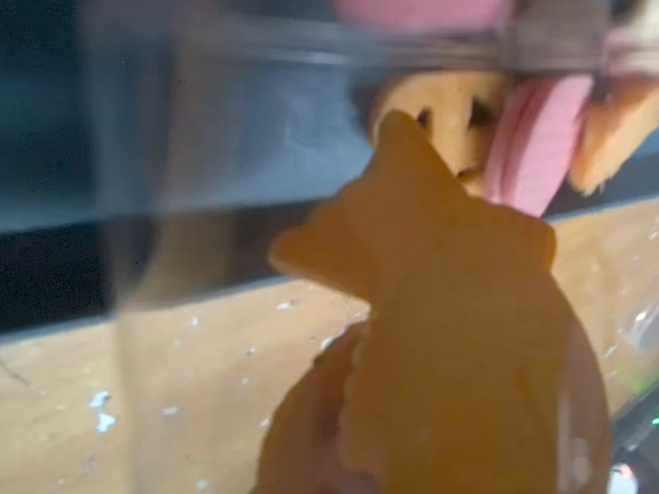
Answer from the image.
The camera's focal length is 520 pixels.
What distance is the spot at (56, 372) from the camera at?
5.2 in
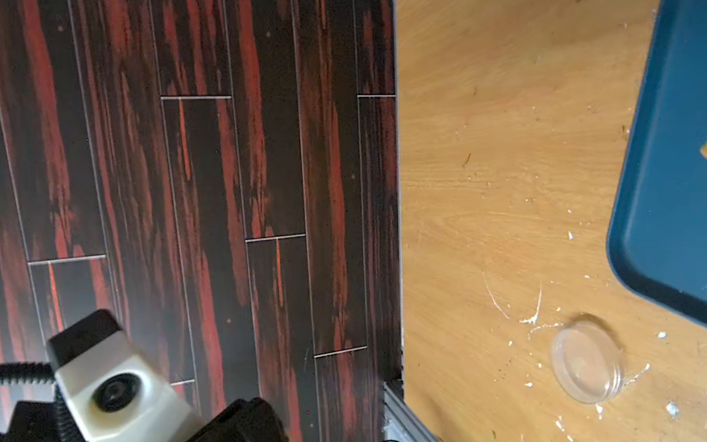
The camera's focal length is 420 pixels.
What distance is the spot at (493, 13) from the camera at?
19.4 in
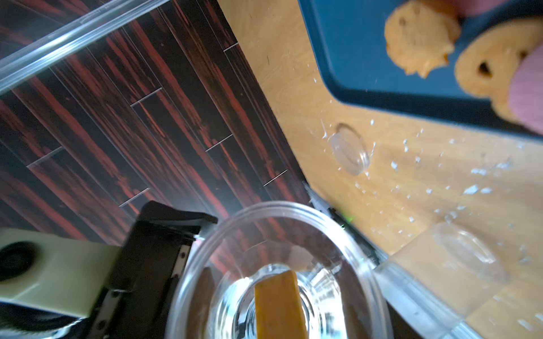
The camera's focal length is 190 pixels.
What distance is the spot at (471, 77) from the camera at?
4.0 in
